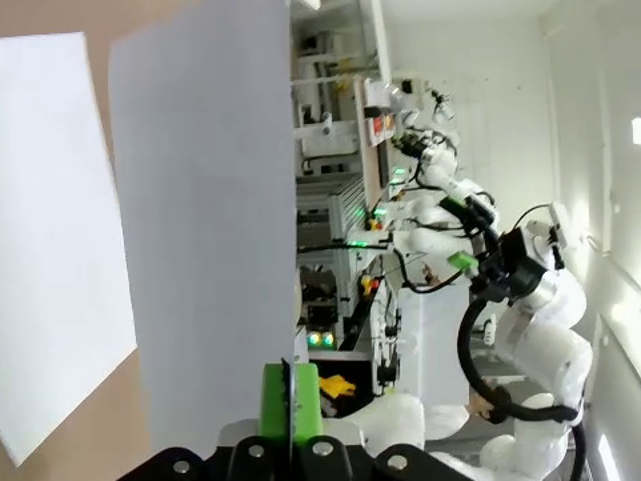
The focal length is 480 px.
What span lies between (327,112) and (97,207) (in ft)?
15.15

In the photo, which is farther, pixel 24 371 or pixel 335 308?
pixel 335 308

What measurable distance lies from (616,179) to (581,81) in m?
1.15

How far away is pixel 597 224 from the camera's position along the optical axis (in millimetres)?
3771

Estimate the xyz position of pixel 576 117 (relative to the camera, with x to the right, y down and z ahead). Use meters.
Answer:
(2.517, -1.208, 4.160)

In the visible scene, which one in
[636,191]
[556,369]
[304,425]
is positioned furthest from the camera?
[636,191]

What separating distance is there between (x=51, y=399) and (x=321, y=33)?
15.591 ft

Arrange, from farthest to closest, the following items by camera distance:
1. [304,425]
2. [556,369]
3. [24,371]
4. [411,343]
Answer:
[411,343] > [556,369] > [24,371] > [304,425]

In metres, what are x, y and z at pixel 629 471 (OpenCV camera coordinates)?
(2.293, 1.634, 2.705)

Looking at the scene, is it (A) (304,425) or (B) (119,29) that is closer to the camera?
(A) (304,425)

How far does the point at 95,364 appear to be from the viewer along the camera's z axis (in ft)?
1.24

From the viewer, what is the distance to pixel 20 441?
28.4 centimetres

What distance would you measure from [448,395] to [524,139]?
348.3 cm

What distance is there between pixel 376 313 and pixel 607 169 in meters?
2.41

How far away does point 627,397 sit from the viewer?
9.761 feet

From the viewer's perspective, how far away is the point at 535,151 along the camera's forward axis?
197.79 inches

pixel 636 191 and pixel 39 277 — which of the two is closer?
pixel 39 277

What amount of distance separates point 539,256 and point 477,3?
4.85 metres

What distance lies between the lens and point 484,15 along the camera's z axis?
4.76m

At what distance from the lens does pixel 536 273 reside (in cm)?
62.5

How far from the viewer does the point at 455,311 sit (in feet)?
8.76

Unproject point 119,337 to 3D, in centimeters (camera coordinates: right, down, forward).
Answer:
(-18.9, 9.1, 41.7)

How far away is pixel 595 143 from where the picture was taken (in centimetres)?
369.6
